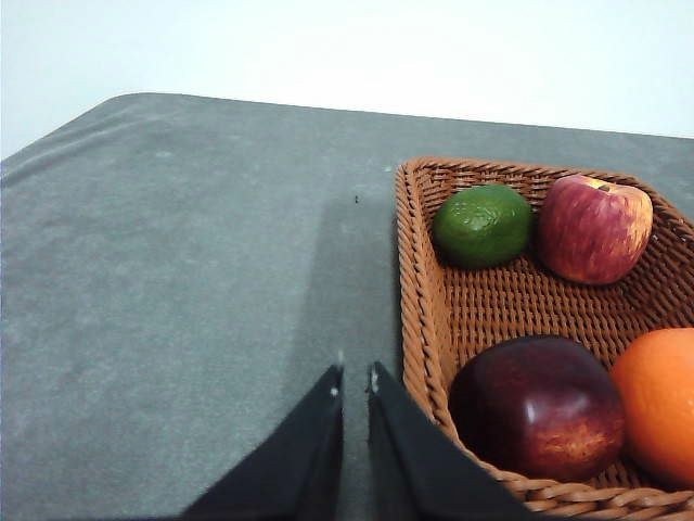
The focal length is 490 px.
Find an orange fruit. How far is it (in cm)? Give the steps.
Pixel: (652, 373)
Edges: (652, 331), (652, 473)
Size in pixels = 473 - 331 = 142 px
Real size ≈ 6.3 cm
Distance = focal length × real size / size in pixels = 490 × 6.3 / 142 = 21.7 cm
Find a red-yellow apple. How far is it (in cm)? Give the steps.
Pixel: (593, 225)
Edges: (581, 282), (604, 182)
Size in pixels = √((604 - 581)² + (282 - 182)²) = 103 px
Real size ≈ 6.9 cm
Distance = focal length × real size / size in pixels = 490 × 6.9 / 103 = 32.8 cm
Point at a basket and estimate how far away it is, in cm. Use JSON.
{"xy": [459, 312], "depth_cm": 32.0}
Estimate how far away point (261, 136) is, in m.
0.608
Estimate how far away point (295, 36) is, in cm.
67.3
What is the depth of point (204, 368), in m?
0.279
